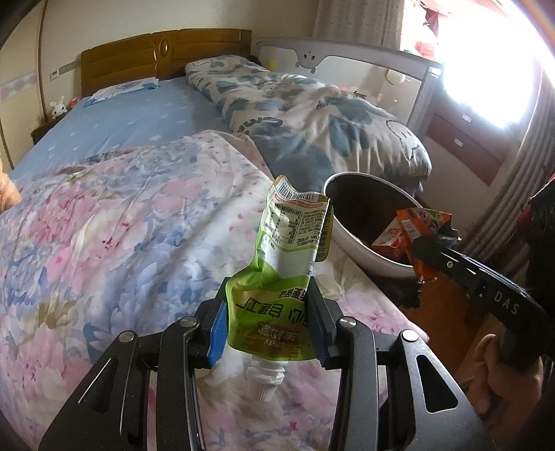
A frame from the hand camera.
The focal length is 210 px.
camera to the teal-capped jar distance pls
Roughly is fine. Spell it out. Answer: can't see any teal-capped jar
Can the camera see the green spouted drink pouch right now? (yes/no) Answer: yes
